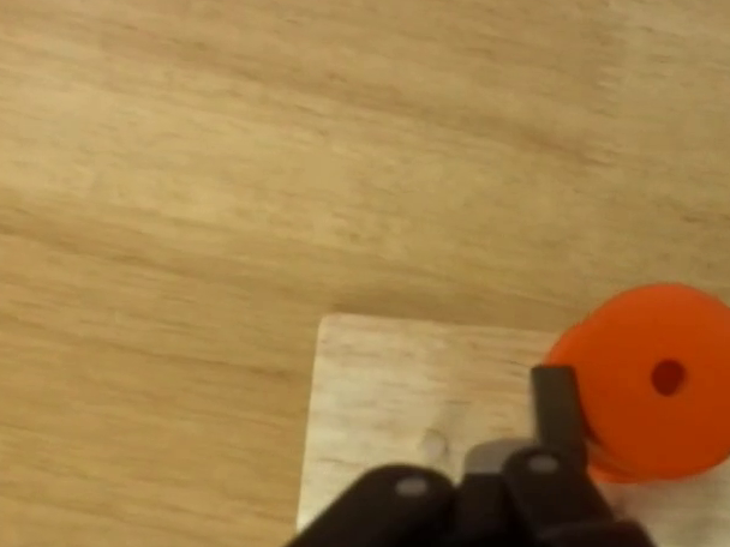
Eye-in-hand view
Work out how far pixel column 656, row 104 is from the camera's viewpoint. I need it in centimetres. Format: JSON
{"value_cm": 21.2}
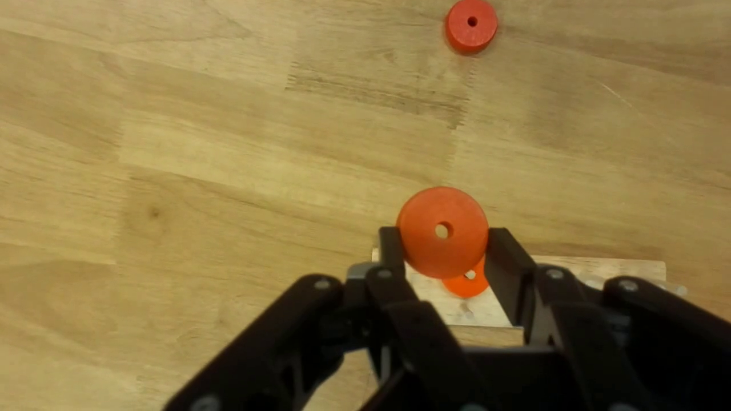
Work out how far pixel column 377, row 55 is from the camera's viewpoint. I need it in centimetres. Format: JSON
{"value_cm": 31.1}
